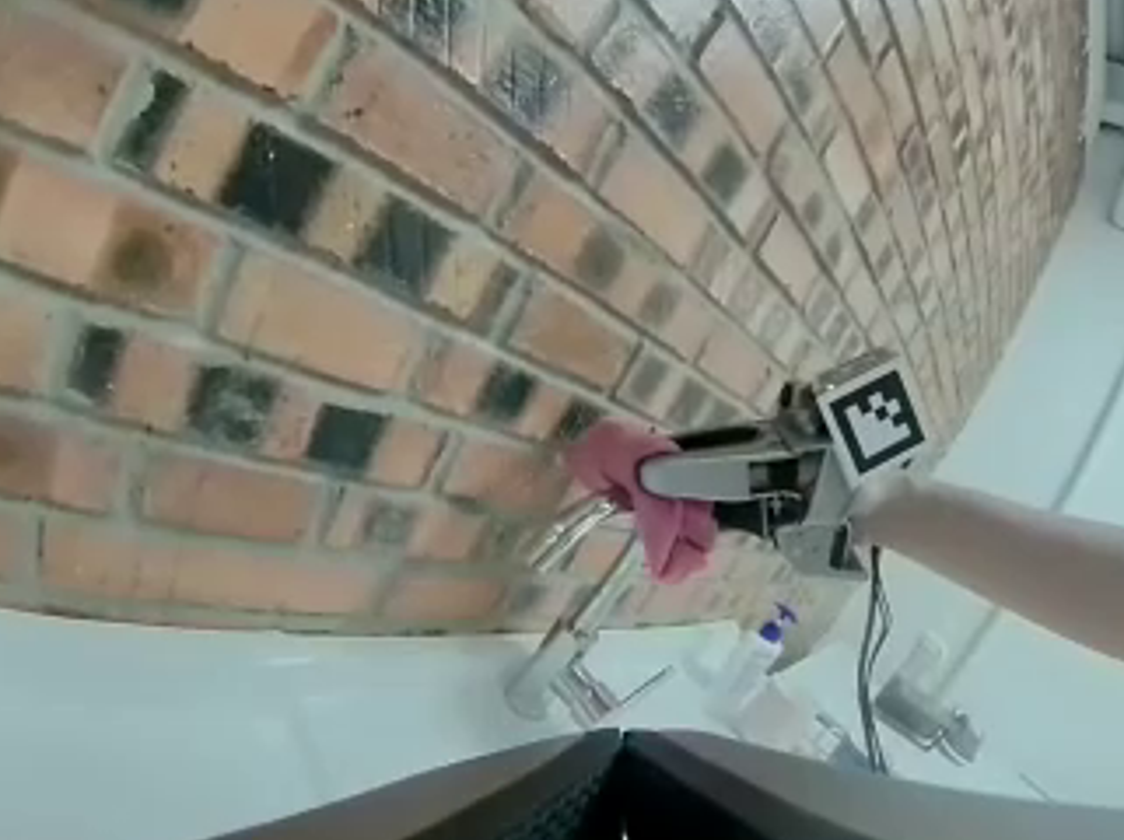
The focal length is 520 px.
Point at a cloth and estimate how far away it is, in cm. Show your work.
Location: (681, 530)
Endpoints: (595, 425), (706, 565)
Size in pixels = sqrt((706 - 595)**2 + (565 - 425)**2) = 179 px
Real size ~ 13.1 cm
Depth = focal length * real size / size in pixels = 520 * 13.1 / 179 = 38.1 cm
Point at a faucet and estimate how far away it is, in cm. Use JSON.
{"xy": [554, 670], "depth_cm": 47.4}
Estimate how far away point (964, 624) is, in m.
1.389
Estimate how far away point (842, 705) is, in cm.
106.3
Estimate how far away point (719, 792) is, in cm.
7.7
